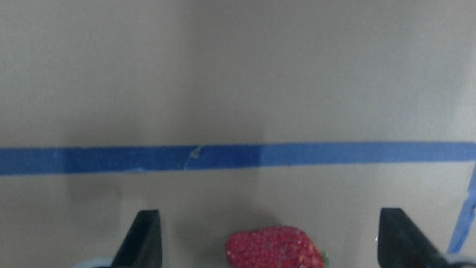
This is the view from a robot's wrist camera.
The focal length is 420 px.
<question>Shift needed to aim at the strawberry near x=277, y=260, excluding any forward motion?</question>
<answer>In its own frame, the gripper should go toward the strawberry near x=277, y=260 by 0.00 m to the right and 0.01 m down.</answer>
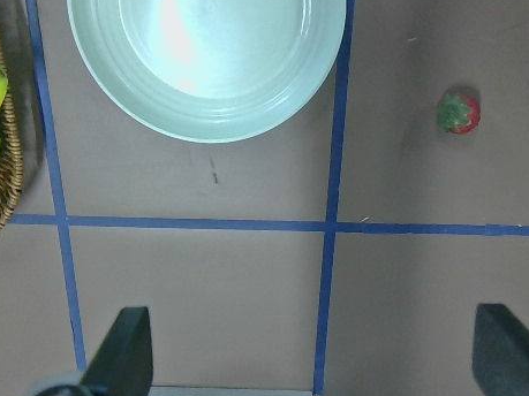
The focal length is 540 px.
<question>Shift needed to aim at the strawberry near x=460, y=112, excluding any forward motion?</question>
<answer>In its own frame, the gripper should go toward the strawberry near x=460, y=112 by 0.12 m to the right and 0.04 m up.</answer>
